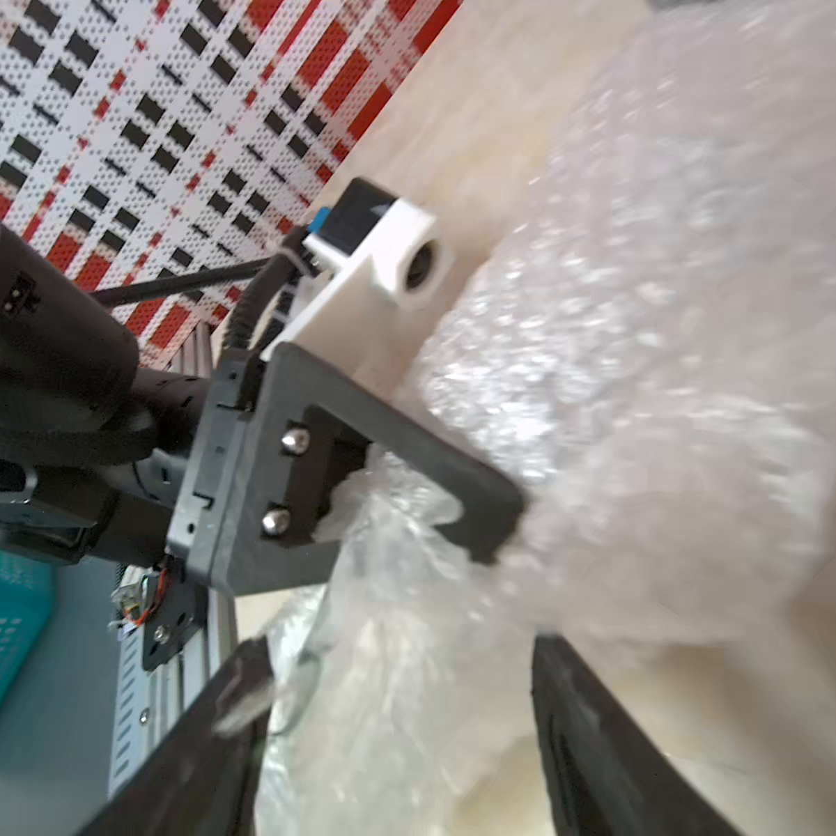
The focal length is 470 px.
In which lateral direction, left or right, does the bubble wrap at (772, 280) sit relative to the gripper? right
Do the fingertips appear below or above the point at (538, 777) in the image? above
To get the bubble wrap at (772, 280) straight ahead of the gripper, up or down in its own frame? up
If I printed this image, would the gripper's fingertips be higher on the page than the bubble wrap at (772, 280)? no
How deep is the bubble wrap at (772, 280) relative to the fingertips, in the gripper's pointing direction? about 3.4 cm
